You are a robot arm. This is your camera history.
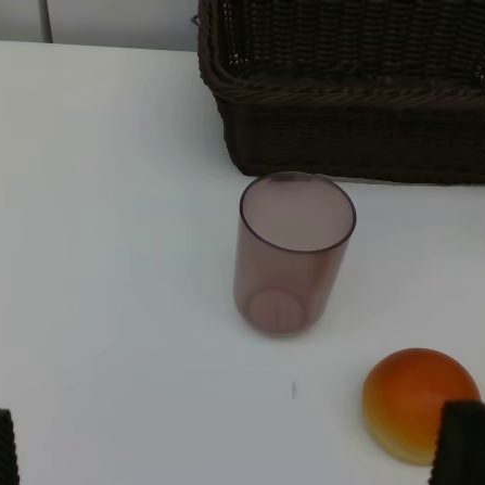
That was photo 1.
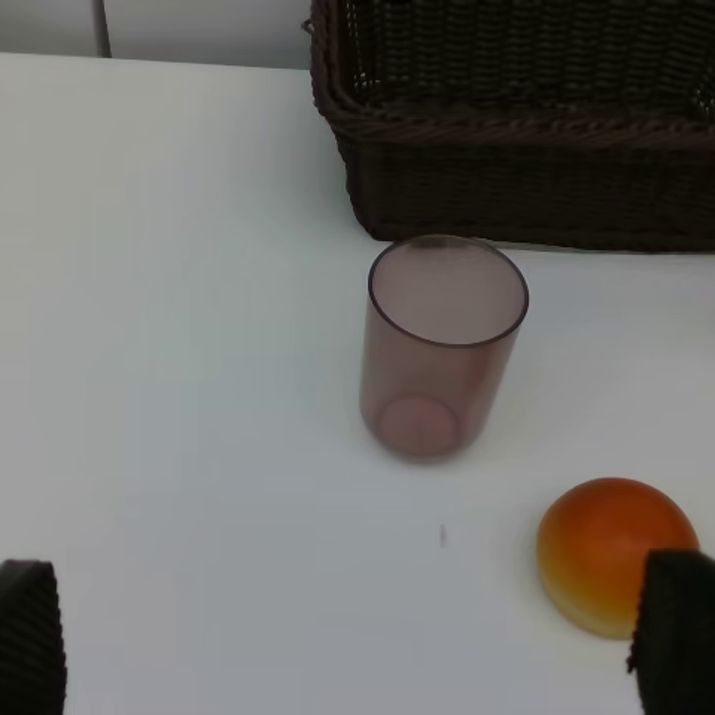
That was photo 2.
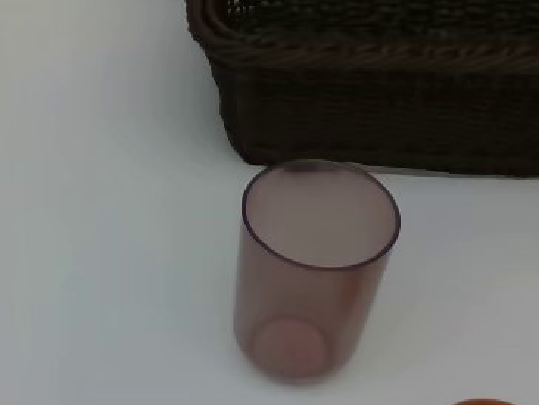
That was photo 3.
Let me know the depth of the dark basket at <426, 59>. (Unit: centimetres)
46
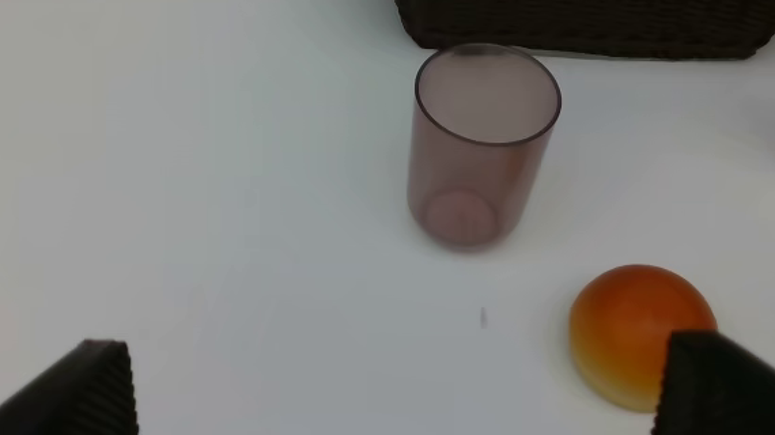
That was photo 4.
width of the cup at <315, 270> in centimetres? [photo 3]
7
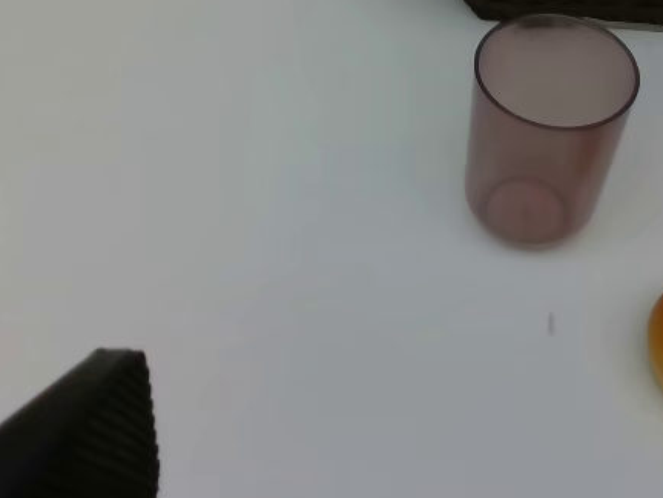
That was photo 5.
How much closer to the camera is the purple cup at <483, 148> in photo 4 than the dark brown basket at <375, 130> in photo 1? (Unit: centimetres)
12
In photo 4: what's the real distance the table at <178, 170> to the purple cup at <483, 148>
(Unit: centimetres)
20
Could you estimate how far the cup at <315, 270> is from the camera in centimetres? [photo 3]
38
